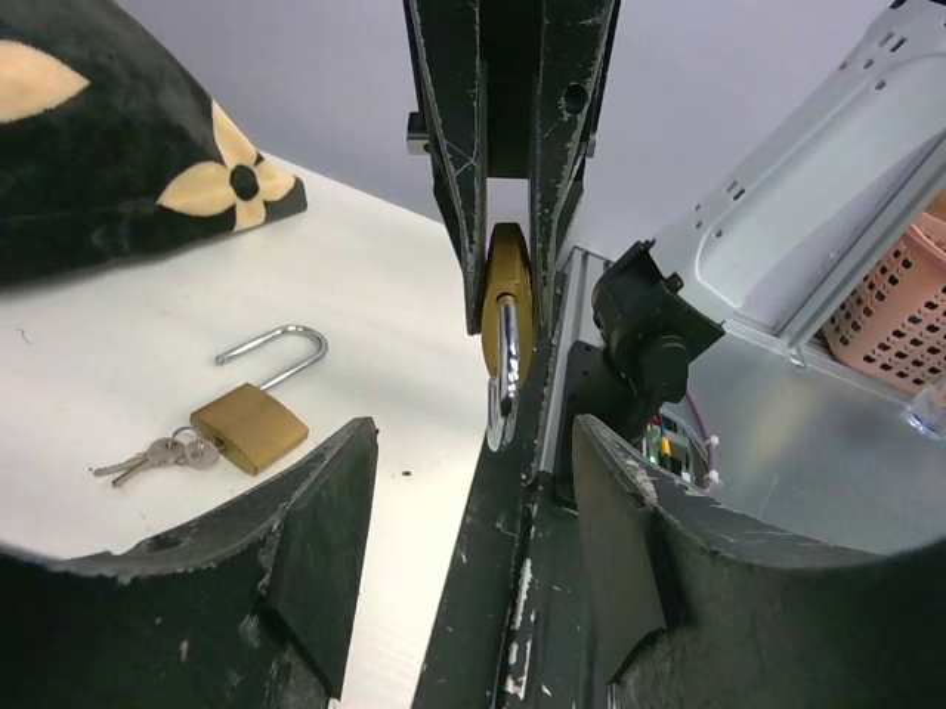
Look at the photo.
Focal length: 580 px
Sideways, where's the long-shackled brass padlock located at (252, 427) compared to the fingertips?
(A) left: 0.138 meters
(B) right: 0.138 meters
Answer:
(A)
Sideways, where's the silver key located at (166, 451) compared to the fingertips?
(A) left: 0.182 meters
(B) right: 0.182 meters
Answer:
(A)
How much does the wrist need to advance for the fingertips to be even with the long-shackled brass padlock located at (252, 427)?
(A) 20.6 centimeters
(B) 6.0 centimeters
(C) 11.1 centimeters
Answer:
(C)
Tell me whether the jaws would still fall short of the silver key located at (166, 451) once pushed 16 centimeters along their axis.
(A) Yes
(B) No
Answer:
(B)
